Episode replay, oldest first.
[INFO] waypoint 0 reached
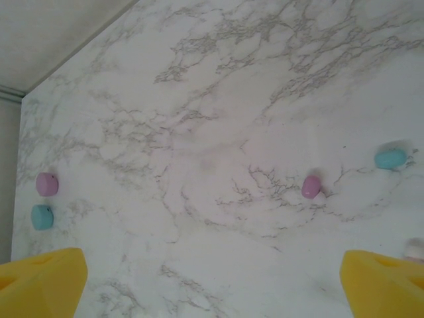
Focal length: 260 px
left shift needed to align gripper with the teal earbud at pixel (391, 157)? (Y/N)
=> N
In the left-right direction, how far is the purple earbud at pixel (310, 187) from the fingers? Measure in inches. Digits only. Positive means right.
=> +3.4
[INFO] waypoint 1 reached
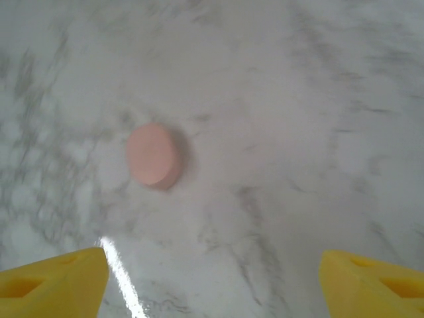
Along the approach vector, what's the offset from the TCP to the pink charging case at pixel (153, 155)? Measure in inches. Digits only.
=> 5.2
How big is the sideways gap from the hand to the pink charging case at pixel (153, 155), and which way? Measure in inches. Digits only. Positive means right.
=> -2.0
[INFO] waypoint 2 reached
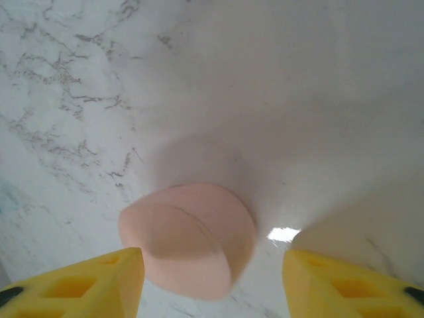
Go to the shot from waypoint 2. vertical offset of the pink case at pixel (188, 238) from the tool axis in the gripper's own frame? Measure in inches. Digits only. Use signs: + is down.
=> -0.5
